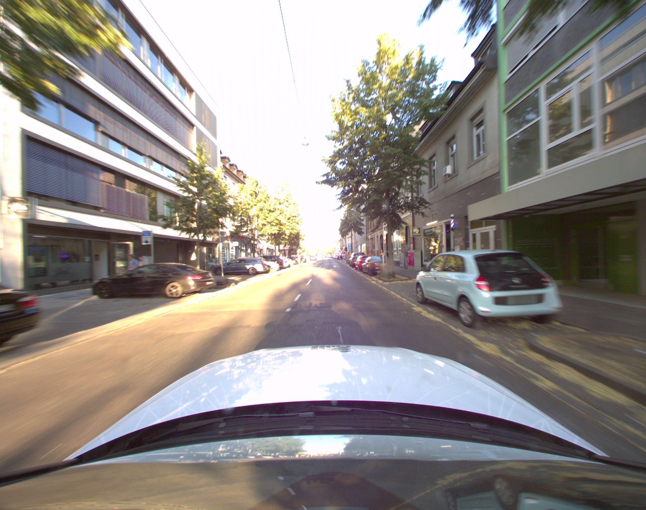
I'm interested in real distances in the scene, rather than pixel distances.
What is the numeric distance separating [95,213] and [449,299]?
16.7 meters

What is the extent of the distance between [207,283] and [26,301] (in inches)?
239

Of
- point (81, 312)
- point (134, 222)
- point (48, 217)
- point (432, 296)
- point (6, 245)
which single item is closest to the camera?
point (432, 296)

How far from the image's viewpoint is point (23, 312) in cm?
426

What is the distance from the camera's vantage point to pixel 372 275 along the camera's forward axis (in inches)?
677

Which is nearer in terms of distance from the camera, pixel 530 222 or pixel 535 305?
pixel 535 305

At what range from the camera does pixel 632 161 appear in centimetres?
434

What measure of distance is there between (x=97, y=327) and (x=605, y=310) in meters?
11.6

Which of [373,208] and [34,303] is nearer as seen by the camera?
[34,303]

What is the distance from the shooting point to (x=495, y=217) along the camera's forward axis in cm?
917

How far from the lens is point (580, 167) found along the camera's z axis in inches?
206

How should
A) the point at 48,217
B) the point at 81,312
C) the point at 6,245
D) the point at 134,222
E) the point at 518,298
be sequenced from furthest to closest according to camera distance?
the point at 134,222, the point at 48,217, the point at 6,245, the point at 81,312, the point at 518,298

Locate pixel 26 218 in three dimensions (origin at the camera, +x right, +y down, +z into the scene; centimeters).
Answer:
(-1139, -131, 914)

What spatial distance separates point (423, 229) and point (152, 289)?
53.1 feet

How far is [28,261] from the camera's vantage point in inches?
381

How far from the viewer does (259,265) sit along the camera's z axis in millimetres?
20710

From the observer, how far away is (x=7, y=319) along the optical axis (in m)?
4.20

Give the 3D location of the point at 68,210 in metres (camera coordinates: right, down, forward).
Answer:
(-12.08, -1.96, 11.25)

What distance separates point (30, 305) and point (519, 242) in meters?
13.6

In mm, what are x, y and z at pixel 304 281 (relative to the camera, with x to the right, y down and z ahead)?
(-1319, 1636, 14179)

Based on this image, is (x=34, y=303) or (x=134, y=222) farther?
(x=134, y=222)

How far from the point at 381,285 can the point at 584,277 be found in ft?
24.9

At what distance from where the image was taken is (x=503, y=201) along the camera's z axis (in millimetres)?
7564
